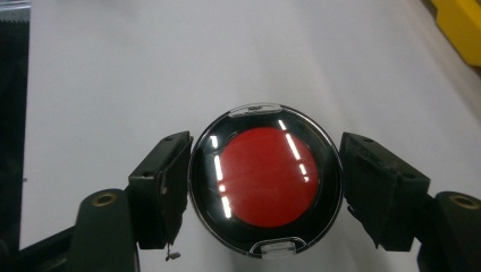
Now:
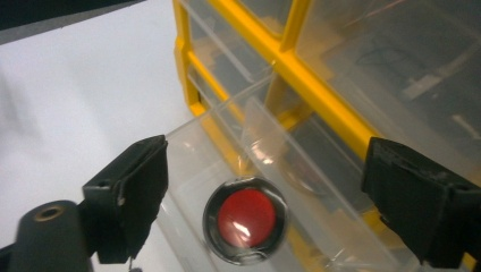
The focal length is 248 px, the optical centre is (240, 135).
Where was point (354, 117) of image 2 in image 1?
out of view
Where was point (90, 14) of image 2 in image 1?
out of view
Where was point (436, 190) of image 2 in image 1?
on the gripper
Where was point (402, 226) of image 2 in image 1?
on the gripper
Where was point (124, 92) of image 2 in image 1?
out of view
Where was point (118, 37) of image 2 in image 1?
out of view
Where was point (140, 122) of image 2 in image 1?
out of view
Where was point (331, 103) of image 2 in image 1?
out of view
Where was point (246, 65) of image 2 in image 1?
out of view
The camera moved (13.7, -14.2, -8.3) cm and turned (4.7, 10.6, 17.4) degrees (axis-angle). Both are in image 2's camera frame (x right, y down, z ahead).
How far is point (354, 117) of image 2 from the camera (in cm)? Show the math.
In image 1: out of view, so can't triangulate
Depth ≈ 12.0 cm
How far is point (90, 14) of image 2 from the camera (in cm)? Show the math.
In image 1: out of view, so can't triangulate
Depth ≈ 46.2 cm
